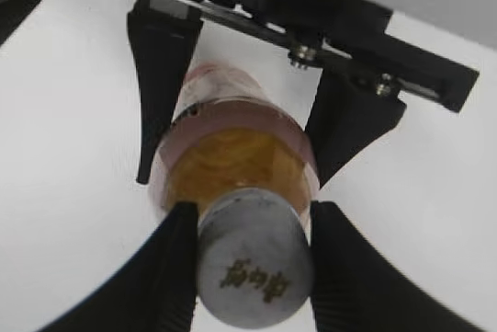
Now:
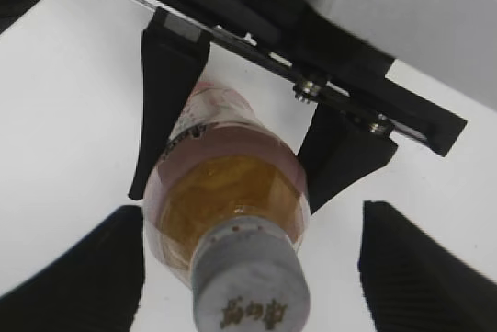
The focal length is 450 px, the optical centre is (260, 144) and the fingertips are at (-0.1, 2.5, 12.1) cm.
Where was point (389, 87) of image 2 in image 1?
[390, 44]
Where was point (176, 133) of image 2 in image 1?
[177, 115]
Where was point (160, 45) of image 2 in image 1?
[147, 27]
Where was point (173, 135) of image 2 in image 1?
[174, 117]
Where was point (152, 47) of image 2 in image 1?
[139, 30]
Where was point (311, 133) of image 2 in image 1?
[317, 103]
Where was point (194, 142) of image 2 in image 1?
[192, 119]
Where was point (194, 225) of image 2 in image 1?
[197, 200]
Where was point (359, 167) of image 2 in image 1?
[368, 132]
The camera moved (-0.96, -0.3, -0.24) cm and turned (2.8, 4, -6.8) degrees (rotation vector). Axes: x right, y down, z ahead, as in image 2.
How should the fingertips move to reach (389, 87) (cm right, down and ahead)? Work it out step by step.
Same point in image 1: (390, 44)
Lens distortion: small
With the camera's turn undone = (390, 44) rotated by (-2.8, -4, 6.8) degrees = (365, 82)
Disparity in x = 365 - 389 = -24 px
Pixels from centre = 365 - 260 = 105 px
Depth = (focal length · move right - pixels from centre · move ahead) / disparity = (450 · (-0.96) - 105 · (-0.24)) / (-24) = (-432 - (-25.2)) / (-24) = -406.8 / (-24) = 16.9 cm
Right of the camera = (x - centre x) · depth / focal length = (389 - 260) · 16.9 / 450 = 4.8 cm
Down from the camera = (y - centre y) · depth / focal length = (87 - 144) · 16.9 / 450 = -2.1 cm
Offset = (right, down, depth) - fingertips = (4.8, -2.1, 16.9) - (-0.1, 2.5, 12.1) = (4.9, -4.6, 4.8) cm
Between the fingers? no
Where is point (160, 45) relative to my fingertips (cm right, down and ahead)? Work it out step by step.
Same point in image 1: (147, 27)
Lens distortion: small
With the camera's turn undone = (147, 27) rotated by (-2.8, -4, 6.8) degrees = (128, 34)
Disparity in x = 128 - 160 = -32 px
Pixels from centre = 128 - 260 = -132 px
Depth = (focal length · move right - pixels from centre · move ahead) / disparity = (450 · (-0.96) - (-132) · (-0.24)) / (-32) = (-432 - 31.68) / (-32) = -463.68 / (-32) = 14.5 cm
Right of the camera = (x - centre x) · depth / focal length = (160 - 260) · 14.5 / 450 = -3.2 cm
Down from the camera = (y - centre y) · depth / focal length = (45 - 144) · 14.5 / 450 = -3.2 cm
Offset = (right, down, depth) - fingertips = (-3.2, -3.2, 14.5) - (-0.1, 2.5, 12.1) = (-3.1, -5.7, 2.4) cm
Between the fingers? no
